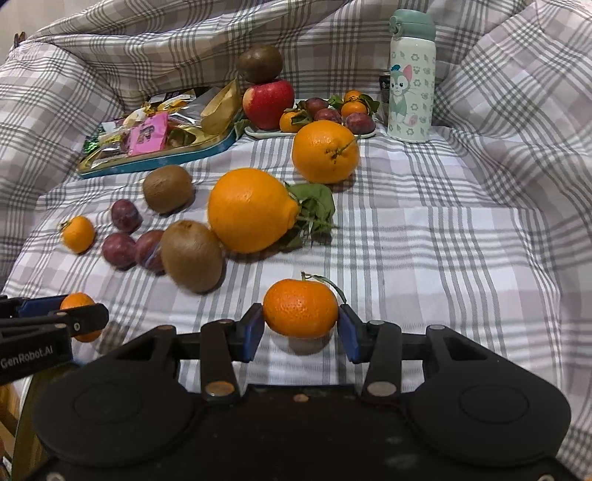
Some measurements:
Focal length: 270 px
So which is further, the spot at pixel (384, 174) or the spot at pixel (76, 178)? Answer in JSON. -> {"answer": "spot at pixel (76, 178)"}
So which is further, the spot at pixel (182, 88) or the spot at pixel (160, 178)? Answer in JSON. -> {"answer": "spot at pixel (182, 88)"}
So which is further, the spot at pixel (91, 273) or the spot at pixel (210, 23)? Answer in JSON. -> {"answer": "spot at pixel (210, 23)"}
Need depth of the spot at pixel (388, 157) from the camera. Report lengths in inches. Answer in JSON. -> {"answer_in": 12.6}
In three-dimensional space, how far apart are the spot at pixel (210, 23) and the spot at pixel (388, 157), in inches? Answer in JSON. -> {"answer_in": 13.8}
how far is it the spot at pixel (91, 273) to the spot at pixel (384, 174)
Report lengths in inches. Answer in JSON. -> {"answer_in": 13.7}
